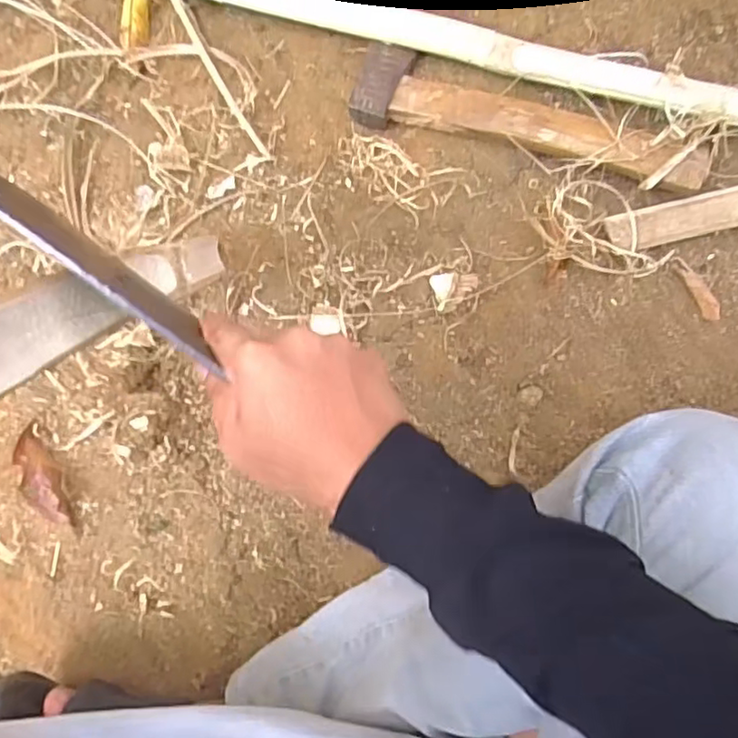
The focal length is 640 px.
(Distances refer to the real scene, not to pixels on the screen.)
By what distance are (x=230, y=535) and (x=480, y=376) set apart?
0.790ft

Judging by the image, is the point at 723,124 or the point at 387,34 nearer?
the point at 723,124

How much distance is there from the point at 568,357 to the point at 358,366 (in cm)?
23.4

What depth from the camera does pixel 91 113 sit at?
0.55 metres

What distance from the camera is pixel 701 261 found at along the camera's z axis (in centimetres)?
49.4

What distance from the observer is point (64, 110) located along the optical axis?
21.37 inches

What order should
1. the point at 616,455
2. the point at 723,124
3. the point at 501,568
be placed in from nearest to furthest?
1. the point at 501,568
2. the point at 616,455
3. the point at 723,124

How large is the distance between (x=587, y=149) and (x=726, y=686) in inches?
14.30

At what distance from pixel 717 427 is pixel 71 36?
587 mm

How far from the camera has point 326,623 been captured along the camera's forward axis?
465 millimetres

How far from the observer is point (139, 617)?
0.53 metres

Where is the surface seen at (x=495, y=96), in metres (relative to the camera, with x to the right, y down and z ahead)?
(0.097, -0.208, 0.488)

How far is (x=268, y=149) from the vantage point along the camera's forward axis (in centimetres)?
52.0

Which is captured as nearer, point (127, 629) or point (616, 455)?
point (616, 455)

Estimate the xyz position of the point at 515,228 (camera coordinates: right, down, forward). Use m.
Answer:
(0.115, -0.110, 0.499)

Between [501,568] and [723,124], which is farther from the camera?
[723,124]

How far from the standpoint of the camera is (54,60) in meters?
0.55

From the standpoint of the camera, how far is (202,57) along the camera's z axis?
0.52 metres

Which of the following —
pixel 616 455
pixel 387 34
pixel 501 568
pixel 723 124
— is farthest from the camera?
pixel 387 34

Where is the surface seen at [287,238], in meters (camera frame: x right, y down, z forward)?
(-0.066, -0.105, 0.515)

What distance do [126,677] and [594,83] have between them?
60.2 cm

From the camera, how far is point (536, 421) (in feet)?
1.63

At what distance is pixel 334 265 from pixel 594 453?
251 millimetres
